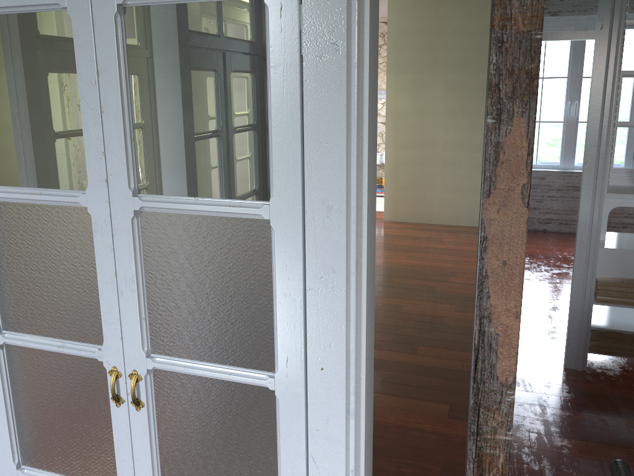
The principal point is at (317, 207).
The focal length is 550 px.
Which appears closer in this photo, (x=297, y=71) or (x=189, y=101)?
(x=297, y=71)

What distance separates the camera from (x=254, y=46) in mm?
1191

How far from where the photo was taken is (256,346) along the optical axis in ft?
4.42

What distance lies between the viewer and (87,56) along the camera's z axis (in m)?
1.30

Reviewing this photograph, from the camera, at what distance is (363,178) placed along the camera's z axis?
1184 millimetres

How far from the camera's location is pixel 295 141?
1.19 meters

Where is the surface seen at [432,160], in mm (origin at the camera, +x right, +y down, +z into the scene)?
(1564, -637, 7423)

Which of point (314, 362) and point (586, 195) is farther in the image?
point (586, 195)

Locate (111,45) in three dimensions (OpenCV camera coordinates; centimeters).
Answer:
(-48, -38, 128)

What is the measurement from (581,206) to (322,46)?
2.90 meters

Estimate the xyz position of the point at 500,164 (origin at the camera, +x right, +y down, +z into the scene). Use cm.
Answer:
(27, -6, 81)

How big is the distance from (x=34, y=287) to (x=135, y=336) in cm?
35

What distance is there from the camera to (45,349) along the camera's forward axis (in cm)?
156

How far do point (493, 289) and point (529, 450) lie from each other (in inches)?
97.5

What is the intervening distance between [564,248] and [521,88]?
622cm

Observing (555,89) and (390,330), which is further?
(555,89)

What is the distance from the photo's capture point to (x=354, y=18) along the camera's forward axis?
1.10 m

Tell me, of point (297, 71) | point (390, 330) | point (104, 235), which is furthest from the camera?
point (390, 330)

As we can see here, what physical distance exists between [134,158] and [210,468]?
0.85 meters

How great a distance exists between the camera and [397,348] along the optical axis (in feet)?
13.1

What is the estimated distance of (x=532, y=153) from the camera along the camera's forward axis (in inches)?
31.2

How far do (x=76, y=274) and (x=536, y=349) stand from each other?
11.4 ft

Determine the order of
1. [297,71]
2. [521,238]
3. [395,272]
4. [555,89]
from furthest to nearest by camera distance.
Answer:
[555,89] → [395,272] → [297,71] → [521,238]
